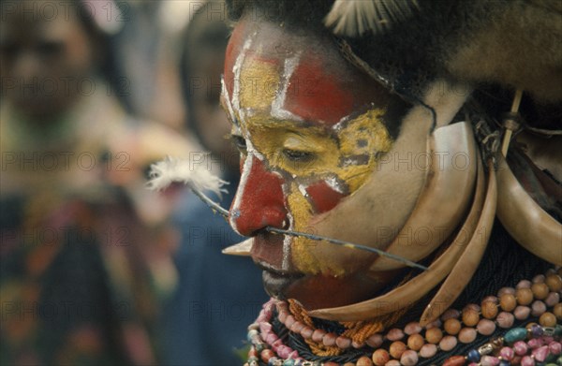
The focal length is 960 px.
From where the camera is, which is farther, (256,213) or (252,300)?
(252,300)

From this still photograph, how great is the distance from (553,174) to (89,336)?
1918mm

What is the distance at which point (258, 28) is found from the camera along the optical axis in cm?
183

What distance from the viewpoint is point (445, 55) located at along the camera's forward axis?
1691mm

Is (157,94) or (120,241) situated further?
(157,94)

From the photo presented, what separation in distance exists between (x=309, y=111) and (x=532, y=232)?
461 millimetres

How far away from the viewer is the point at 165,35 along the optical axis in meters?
4.22

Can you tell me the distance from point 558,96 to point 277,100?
51 centimetres

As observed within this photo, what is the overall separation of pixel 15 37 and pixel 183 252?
95cm

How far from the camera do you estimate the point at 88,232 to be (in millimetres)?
3350

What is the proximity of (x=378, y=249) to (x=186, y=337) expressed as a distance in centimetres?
152

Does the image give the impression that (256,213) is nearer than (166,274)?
Yes

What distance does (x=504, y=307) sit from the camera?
1.80 metres

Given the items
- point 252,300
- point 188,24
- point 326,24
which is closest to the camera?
point 326,24

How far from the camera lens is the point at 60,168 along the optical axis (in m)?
3.50

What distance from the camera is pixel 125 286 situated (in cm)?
338

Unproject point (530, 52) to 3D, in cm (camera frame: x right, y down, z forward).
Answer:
(43, -22, 165)

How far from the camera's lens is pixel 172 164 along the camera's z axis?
225 centimetres

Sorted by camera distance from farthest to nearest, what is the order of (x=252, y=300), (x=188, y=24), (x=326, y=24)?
(x=188, y=24) > (x=252, y=300) > (x=326, y=24)

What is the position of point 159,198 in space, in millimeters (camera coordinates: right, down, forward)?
(-431, 57, 3398)

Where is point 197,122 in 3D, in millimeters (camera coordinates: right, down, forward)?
(-306, -222, 3488)

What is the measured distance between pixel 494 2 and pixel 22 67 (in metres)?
2.16

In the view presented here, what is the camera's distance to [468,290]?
6.02ft
